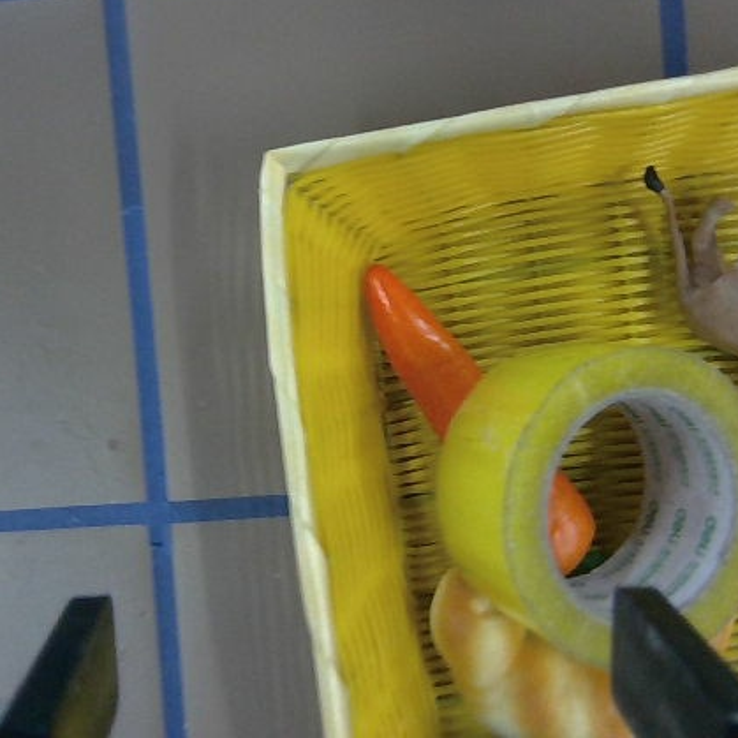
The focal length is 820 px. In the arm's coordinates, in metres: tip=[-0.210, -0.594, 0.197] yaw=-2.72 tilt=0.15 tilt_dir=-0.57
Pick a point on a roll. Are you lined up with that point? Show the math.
Roll: at (694, 545)
Spot straight below the gripper: (365, 464)
Gap right in the image ≈ 0.121 m
Gap up in the image ≈ -0.028 m
Image right, in the arm's axes = (cos(yaw), sin(yaw)) = (cos(-2.72), sin(-2.72)) = (-0.912, -0.409)
Image up, in the arm's axes = (-sin(yaw), cos(yaw)) = (0.409, -0.912)
Move = gap right × image right + gap up × image up = 0.121 × (-0.912, -0.409) + (-0.028) × (0.409, -0.912) = (-0.122, -0.024) m
Target = tip + move = (-0.210, -0.594) + (-0.122, -0.024) = (-0.332, -0.618) m
Distance to move = √((-0.122)² + (-0.024)²) = 0.124 m
Lined up (within 0.02 m)? 0.124 ≥ 0.02, so no
